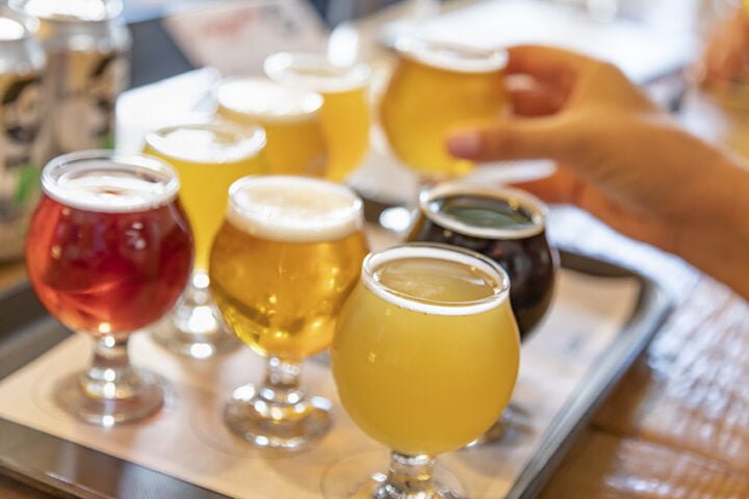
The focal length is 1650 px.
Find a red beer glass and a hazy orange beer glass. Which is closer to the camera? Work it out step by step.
Red beer glass: pixel (109, 269), depth ≈ 68.0 cm
Hazy orange beer glass: pixel (206, 214), depth ≈ 78.6 cm
Depths: 68.0 < 78.6
Closer: red beer glass
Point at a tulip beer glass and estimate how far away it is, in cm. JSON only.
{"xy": [285, 294], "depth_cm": 68.8}
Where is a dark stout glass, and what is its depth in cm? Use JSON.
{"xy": [496, 239], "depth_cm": 73.8}
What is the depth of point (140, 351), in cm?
77.8
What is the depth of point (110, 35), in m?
0.830
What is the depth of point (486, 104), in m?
0.933
